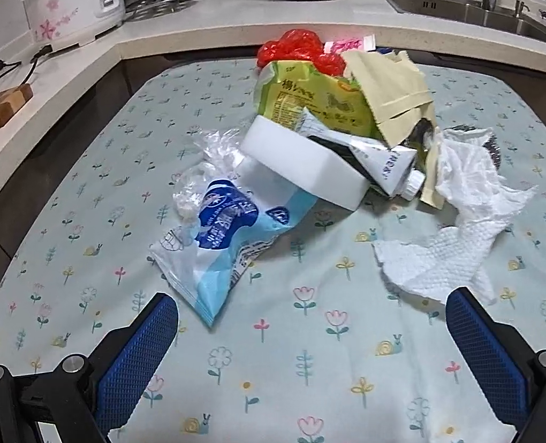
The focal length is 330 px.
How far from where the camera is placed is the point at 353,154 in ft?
0.880

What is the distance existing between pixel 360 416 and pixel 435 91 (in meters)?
0.452

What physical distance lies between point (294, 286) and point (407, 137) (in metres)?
0.154

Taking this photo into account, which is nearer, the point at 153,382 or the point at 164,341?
the point at 164,341

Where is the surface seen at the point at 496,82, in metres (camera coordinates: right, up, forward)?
(0.402, 0.250, 0.458)

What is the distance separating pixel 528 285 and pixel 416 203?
0.129 m

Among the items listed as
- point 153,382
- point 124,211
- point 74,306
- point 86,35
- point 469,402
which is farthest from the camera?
point 86,35

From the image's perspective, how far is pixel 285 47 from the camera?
0.433 m

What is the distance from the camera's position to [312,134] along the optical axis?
0.277 metres

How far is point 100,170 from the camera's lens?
1.232 feet

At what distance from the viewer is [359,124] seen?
1.023ft

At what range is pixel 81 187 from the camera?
35.7 cm

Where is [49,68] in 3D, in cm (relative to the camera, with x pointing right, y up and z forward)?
(-47.3, 29.7, 51.0)

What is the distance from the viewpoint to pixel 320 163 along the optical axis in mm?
203

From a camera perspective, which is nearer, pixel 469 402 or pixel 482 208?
pixel 469 402

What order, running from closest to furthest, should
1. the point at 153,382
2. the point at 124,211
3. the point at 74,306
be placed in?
the point at 153,382, the point at 74,306, the point at 124,211

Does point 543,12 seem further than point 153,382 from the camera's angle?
Yes

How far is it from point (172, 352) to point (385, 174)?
0.213 meters

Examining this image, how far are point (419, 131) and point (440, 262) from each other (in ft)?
0.386

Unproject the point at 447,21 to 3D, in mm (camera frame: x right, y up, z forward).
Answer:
(348, 409, 512)

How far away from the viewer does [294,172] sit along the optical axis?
211mm

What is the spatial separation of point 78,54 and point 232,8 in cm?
34.7

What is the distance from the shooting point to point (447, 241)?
229 mm
